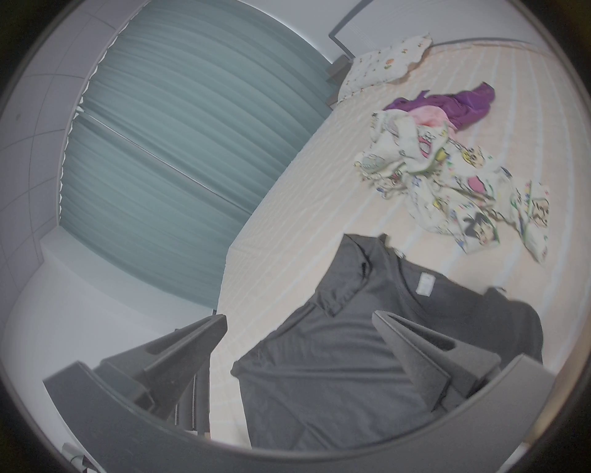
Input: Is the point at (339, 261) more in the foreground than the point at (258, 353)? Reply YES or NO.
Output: YES
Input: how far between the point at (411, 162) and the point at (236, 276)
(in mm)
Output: 905
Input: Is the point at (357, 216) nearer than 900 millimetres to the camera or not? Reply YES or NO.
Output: YES
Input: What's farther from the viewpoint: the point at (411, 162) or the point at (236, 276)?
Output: point at (236, 276)
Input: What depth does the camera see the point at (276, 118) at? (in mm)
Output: 1221
